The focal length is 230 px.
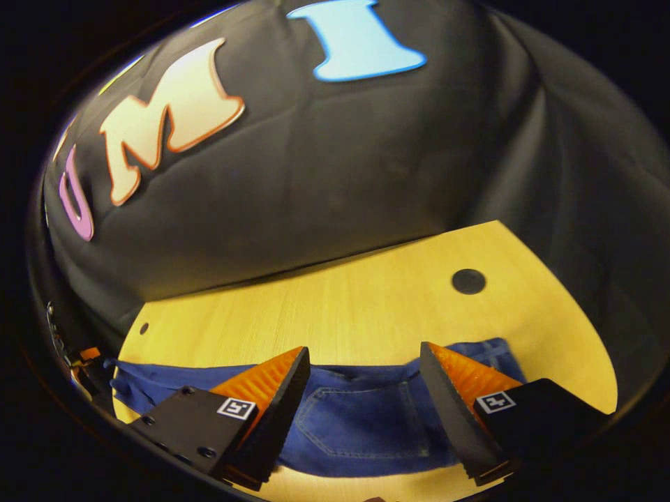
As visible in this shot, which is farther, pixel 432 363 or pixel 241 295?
pixel 241 295

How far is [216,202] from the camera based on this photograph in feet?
1.121

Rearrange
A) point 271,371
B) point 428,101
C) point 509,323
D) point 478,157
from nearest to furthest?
point 271,371, point 509,323, point 428,101, point 478,157

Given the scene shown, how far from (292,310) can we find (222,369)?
0.166 meters

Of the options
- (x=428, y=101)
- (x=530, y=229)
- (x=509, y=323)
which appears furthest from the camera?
(x=530, y=229)

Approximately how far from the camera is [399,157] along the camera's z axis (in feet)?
1.021

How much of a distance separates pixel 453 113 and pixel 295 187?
294 millimetres

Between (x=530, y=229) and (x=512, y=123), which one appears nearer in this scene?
(x=512, y=123)

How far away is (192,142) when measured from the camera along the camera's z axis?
0.913 ft

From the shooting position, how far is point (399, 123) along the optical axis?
27.8 centimetres

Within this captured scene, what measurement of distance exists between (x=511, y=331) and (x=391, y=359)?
157mm

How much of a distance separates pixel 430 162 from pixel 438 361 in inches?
13.00

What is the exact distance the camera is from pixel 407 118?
0.895 feet

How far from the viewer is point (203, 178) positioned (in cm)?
31.6

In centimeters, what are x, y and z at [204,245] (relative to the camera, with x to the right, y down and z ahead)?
(-25.7, -1.5, 38.9)

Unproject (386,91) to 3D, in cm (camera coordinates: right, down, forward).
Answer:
(6.6, -27.2, 24.9)

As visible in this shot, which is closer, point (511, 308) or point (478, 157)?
point (511, 308)

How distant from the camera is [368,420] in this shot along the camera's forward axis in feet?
0.533

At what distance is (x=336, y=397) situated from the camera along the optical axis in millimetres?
198

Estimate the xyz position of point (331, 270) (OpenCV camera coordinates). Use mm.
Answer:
(-6, 40, 413)

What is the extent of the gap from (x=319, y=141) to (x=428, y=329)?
0.330 m

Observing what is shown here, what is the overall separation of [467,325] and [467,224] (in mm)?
253

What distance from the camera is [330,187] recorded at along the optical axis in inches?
13.32
